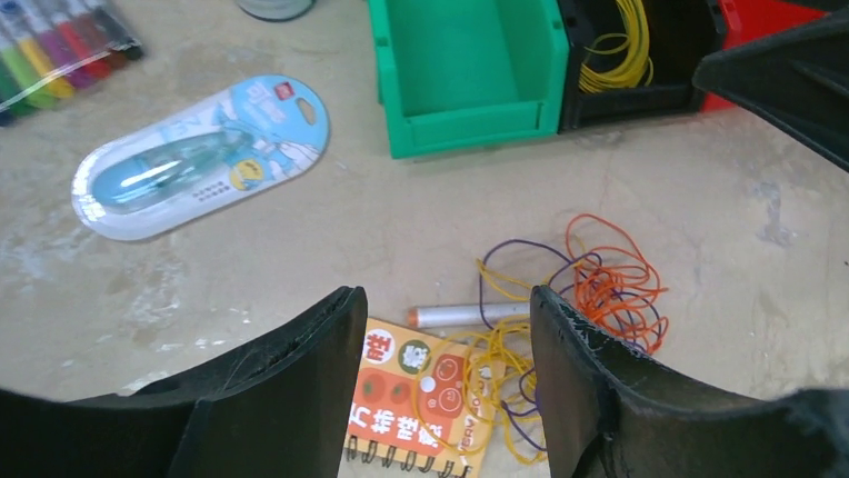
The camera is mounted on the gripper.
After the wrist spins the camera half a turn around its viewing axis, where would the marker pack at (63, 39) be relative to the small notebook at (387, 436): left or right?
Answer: right
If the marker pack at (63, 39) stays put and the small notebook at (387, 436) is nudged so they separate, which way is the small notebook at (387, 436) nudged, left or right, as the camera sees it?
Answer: right
